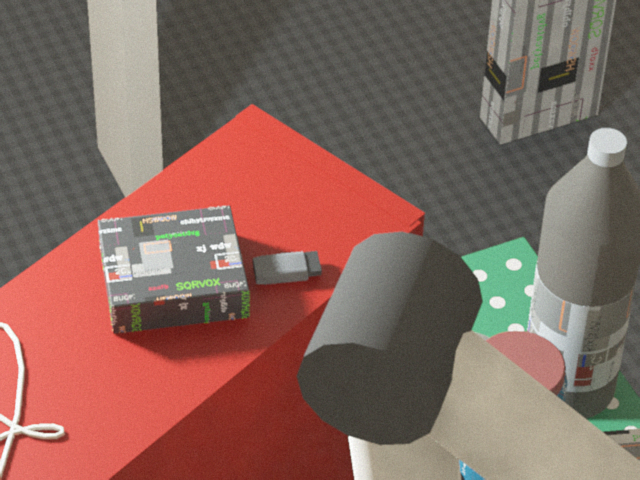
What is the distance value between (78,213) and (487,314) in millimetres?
1492

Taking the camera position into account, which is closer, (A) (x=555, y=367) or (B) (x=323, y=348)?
(B) (x=323, y=348)

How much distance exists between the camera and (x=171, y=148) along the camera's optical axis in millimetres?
3537

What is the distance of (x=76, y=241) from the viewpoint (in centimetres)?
141.5

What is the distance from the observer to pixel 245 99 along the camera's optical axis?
11.893 feet

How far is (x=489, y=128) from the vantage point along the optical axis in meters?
3.579

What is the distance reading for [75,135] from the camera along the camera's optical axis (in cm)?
355.4

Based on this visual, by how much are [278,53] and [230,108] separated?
0.164m

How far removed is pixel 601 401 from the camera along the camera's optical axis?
1.951 m

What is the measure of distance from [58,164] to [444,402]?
2392 mm

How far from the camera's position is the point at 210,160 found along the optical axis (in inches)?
57.92

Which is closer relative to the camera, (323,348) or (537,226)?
(323,348)

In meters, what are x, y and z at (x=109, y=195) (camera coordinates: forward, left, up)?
(3.458, 0.341, 0.072)

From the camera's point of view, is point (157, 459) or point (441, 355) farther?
point (157, 459)

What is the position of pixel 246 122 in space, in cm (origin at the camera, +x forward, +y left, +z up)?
(149.8, 5.2, 8.2)

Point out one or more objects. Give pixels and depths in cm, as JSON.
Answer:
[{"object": "plug", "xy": [286, 267], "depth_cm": 138.8}, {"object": "box", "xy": [173, 269], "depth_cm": 136.2}]

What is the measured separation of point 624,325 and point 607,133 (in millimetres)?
207

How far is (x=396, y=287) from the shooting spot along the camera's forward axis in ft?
3.826
